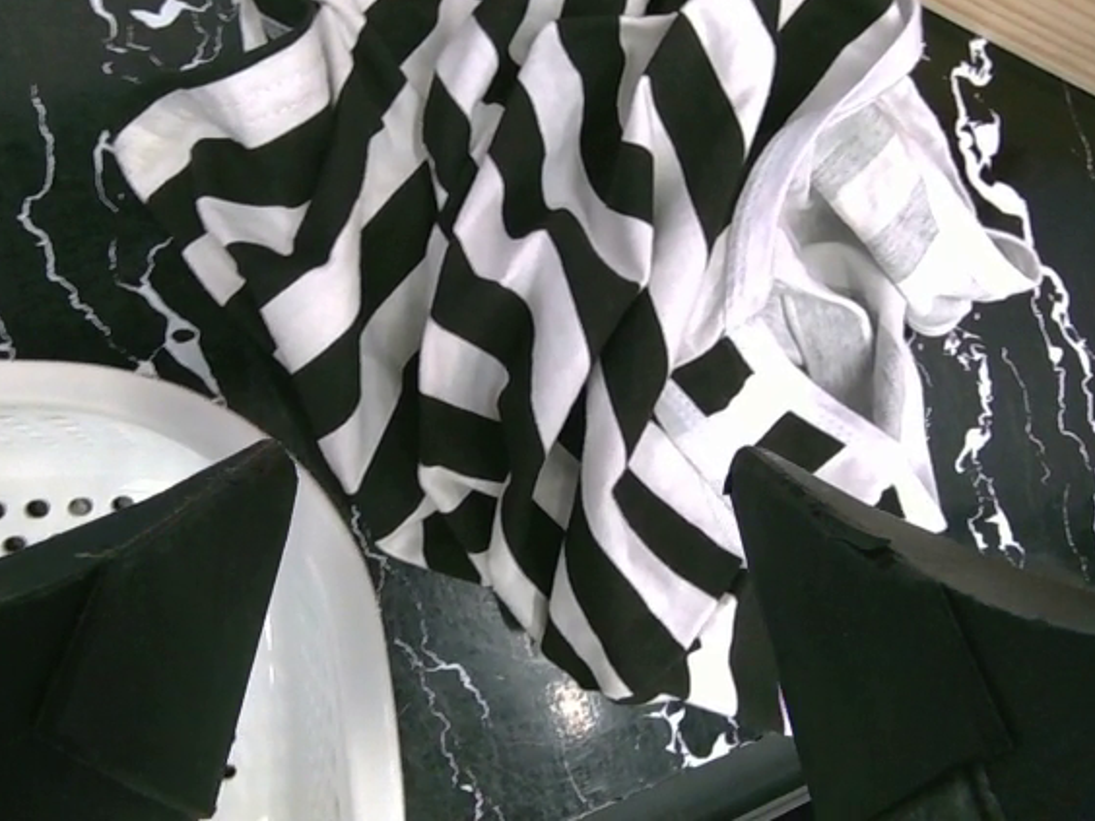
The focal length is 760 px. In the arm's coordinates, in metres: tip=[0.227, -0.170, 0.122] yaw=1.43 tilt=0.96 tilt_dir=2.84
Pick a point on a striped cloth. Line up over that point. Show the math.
Striped cloth: pixel (585, 229)
Going straight down, the gripper lands at: (463, 447)
Offset right in the image ≈ 0.032 m
Offset up in the image ≈ 0.061 m
Image right, in the arm's axes = (cos(yaw), sin(yaw)) = (cos(1.43), sin(1.43)) = (0.140, 0.990)
Image up, in the arm's axes = (-sin(yaw), cos(yaw)) = (-0.990, 0.140)
Move = offset right * image right + offset up * image up = 0.032 * (0.140, 0.990) + 0.061 * (-0.990, 0.140) = (-0.056, 0.040) m
Target = tip + move = (0.227, -0.170) + (-0.056, 0.040) = (0.171, -0.130) m
Length of the move = sqrt((-0.056)^2 + 0.040^2) = 0.069 m
Already lined up (within 0.02 m)? 0.069 >= 0.02, so no
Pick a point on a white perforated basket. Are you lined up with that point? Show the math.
White perforated basket: pixel (20, 451)
Going straight down, the gripper lands at: (463, 447)
Offset right in the image ≈ -0.124 m
Offset up in the image ≈ -0.003 m
Image right, in the arm's axes = (cos(yaw), sin(yaw)) = (cos(1.43), sin(1.43)) = (0.140, 0.990)
Image up, in the arm's axes = (-sin(yaw), cos(yaw)) = (-0.990, 0.140)
Move = offset right * image right + offset up * image up = -0.124 * (0.140, 0.990) + (-0.003) * (-0.990, 0.140) = (-0.014, -0.123) m
Target = tip + move = (0.227, -0.170) + (-0.014, -0.123) = (0.213, -0.293) m
Length of the move = sqrt((-0.014)^2 + (-0.123)^2) = 0.124 m
Lined up (within 0.02 m)? 0.124 >= 0.02, so no
